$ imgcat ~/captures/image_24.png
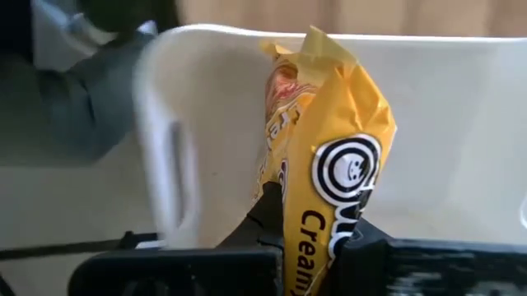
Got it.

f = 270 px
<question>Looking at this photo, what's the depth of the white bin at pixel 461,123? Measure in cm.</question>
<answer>18.2</answer>
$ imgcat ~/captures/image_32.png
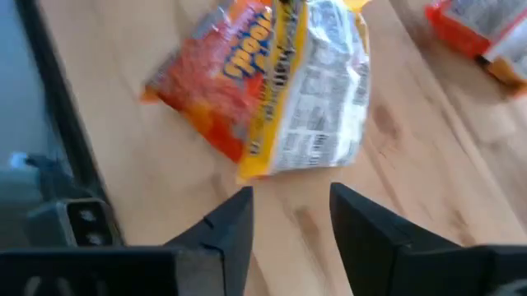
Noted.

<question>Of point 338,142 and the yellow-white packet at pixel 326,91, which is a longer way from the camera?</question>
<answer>point 338,142</answer>
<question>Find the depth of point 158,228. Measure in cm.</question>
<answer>22.1</answer>
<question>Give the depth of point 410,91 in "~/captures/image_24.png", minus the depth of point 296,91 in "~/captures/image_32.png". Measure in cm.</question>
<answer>3.7</answer>
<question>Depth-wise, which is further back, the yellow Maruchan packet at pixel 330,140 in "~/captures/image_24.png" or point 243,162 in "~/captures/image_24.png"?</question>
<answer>point 243,162 in "~/captures/image_24.png"</answer>
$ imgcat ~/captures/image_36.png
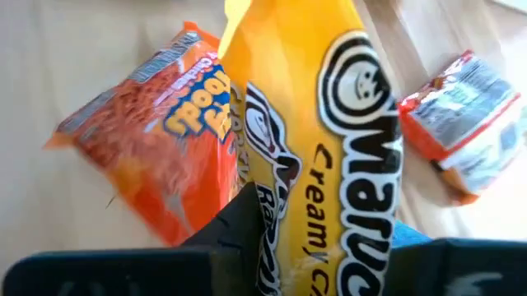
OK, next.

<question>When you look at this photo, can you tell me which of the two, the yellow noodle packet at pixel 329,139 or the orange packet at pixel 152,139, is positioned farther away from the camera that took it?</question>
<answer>orange packet</answer>
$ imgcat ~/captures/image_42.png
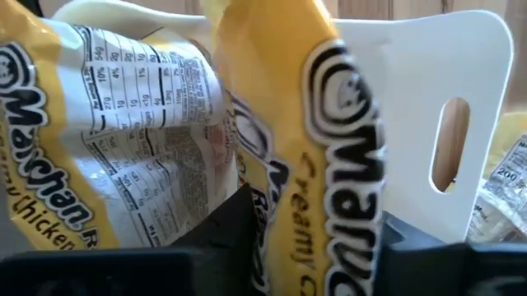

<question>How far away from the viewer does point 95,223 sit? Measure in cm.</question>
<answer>9.2</answer>
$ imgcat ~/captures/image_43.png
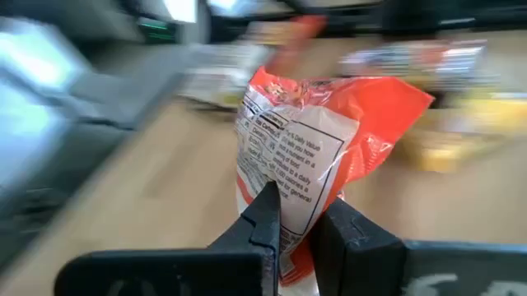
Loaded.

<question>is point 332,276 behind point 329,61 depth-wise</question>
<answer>no</answer>
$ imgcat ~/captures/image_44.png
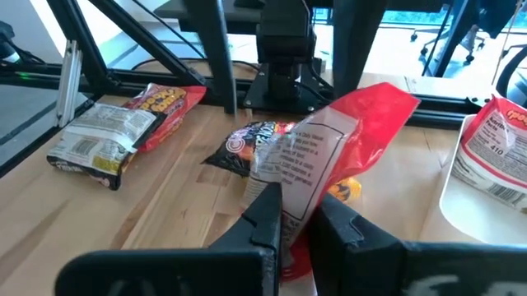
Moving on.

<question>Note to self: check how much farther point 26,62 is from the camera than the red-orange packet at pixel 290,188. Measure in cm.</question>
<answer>48.7</answer>
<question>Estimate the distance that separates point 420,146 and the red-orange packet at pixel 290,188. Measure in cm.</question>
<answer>39.2</answer>
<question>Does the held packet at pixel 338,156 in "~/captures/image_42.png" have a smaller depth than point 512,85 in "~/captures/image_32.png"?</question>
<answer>yes</answer>
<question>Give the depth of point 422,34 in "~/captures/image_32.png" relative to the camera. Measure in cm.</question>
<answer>25.5</answer>
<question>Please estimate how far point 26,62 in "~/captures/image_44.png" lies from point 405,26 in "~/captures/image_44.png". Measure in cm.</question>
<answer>370.6</answer>
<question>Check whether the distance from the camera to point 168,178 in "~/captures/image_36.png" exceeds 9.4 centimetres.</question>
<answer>yes</answer>
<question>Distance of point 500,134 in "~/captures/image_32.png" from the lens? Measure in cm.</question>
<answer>24.0</answer>
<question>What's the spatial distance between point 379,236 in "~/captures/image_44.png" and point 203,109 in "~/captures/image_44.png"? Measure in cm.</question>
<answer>46.0</answer>
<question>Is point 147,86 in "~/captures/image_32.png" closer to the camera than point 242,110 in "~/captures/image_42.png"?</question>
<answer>no</answer>
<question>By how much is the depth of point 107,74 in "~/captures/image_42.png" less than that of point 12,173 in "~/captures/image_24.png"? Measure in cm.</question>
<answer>112.5</answer>
